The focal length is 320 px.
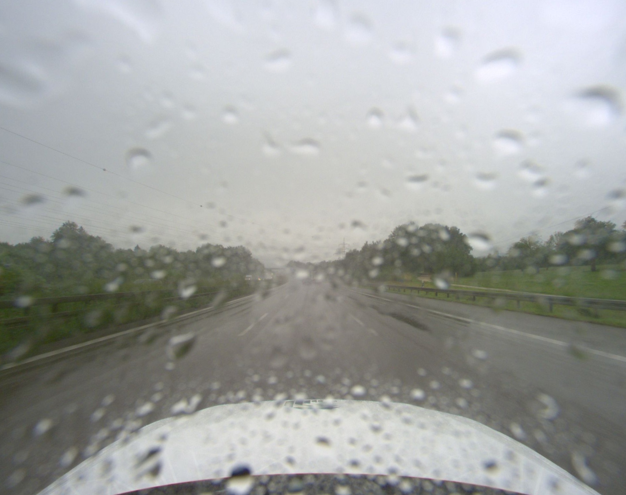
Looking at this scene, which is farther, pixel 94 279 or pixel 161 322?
pixel 94 279

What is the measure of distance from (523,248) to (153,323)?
78090 mm

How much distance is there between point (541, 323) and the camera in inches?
395

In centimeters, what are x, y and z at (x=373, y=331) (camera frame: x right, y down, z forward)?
(171, 239, 908)

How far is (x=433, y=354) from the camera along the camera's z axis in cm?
627

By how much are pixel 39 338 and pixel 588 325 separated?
15106 millimetres

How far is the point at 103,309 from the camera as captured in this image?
9.91 m

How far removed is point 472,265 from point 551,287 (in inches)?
2055

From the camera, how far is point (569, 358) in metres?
5.66

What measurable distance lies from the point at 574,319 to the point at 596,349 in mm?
5650

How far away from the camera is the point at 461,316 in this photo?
12.4 m

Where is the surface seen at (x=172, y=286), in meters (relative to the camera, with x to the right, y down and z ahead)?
(-8.43, 2.32, 18.90)

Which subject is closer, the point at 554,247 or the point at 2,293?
the point at 2,293

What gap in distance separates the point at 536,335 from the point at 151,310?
1317cm

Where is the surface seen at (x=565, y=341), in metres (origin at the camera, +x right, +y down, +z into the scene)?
(5.86, 2.17, 7.45)

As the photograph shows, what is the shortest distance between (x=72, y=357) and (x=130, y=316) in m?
3.06

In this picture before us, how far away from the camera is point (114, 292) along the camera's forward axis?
1277 centimetres

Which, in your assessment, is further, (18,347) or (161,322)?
(161,322)

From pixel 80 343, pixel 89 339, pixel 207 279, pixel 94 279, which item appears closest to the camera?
pixel 80 343

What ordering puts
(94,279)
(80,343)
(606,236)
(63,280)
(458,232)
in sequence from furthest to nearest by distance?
(458,232) → (606,236) → (94,279) → (63,280) → (80,343)

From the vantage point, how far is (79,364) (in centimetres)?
896

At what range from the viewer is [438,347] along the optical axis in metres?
6.74

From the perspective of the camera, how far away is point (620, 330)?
8797mm
